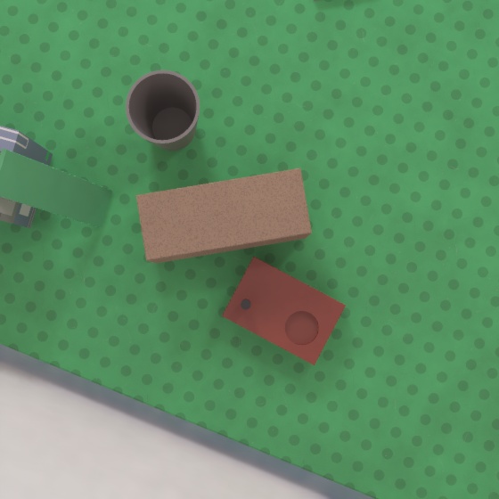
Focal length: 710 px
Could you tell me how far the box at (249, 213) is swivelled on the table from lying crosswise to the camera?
9°

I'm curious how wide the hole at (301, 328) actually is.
3 centimetres

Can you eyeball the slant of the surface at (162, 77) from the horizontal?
82°

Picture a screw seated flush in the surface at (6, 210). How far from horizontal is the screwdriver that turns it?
0°

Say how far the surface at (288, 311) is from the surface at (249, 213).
11 centimetres

